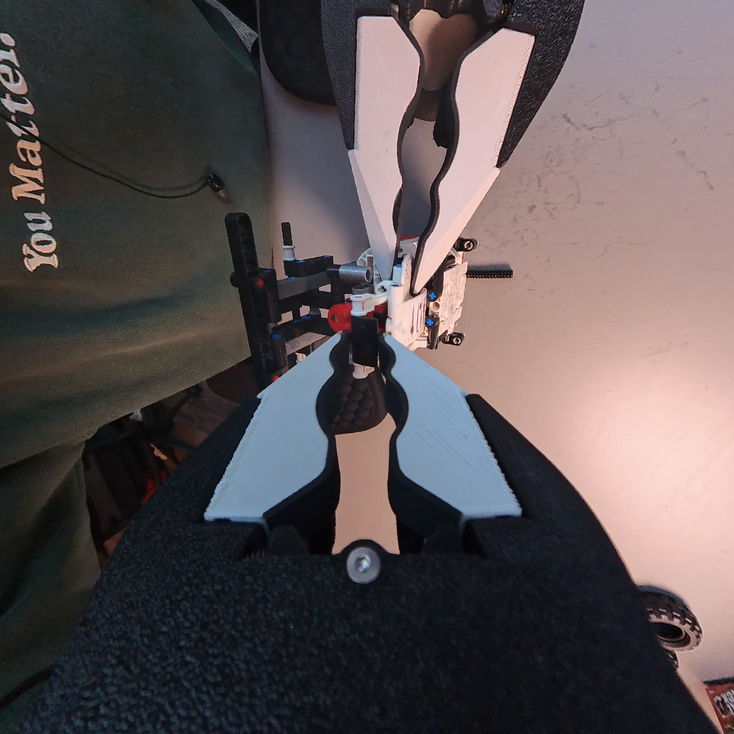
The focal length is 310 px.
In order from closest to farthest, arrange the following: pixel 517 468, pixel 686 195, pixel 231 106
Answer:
pixel 517 468 < pixel 686 195 < pixel 231 106

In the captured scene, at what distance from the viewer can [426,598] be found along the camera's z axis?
0.157 ft

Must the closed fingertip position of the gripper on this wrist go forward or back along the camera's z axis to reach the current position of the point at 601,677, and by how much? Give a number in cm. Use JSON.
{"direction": "back", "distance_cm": 11.2}

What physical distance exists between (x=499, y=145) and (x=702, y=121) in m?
0.177

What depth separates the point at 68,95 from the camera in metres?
0.192

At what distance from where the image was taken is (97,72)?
0.200 meters

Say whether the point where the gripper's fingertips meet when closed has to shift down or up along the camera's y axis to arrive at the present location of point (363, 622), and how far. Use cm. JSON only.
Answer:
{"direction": "down", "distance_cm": 5.2}

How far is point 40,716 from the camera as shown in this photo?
40mm

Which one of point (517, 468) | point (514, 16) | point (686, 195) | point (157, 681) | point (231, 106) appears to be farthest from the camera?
point (231, 106)

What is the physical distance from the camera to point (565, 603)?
0.163ft

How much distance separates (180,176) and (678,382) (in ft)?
1.433

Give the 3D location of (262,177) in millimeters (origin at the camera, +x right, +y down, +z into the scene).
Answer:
(-103, -185, 301)

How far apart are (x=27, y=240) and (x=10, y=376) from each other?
0.087m

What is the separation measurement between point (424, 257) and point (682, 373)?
246 mm

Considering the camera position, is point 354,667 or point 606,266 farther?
point 606,266

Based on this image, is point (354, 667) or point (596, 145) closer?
point (354, 667)

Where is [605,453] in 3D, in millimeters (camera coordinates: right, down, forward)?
(224, 82, 289)

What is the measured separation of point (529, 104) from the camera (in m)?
0.120

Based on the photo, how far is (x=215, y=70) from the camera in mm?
253

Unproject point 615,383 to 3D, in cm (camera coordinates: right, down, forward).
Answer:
(21.3, 1.4, 26.4)

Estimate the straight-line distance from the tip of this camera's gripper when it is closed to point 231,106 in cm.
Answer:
26.9

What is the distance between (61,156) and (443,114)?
23.7 centimetres

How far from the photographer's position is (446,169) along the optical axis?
0.429 feet

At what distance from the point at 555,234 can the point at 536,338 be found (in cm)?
8.6

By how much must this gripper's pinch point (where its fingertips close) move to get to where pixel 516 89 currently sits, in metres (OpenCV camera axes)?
(0.057, -0.092, -0.035)

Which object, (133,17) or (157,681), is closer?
(157,681)

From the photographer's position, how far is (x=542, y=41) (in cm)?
11.2
